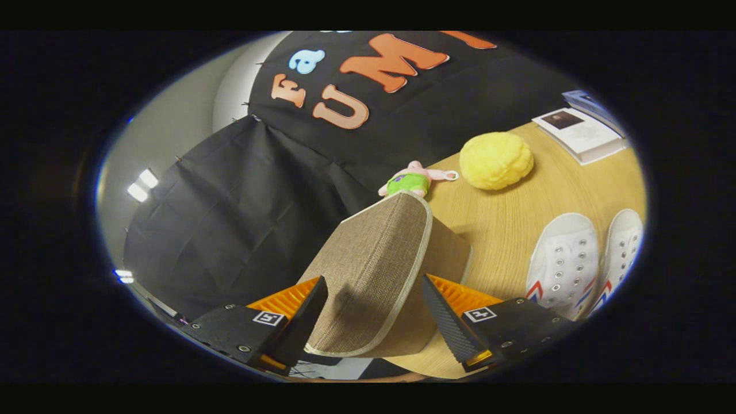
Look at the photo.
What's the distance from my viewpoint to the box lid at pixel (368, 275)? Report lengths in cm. Close to 14.6 cm.
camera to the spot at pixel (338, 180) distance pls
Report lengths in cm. I'd say 106.6 cm.
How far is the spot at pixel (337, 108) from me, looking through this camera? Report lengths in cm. The depth is 71.1 cm.
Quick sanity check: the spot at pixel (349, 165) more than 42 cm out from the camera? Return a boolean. true
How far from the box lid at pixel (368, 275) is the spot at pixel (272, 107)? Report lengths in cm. Best guess: 114.9 cm.
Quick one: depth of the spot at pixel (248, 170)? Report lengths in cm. Its depth is about 81.1 cm.
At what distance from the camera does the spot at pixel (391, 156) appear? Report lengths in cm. Roughly 85.1 cm.
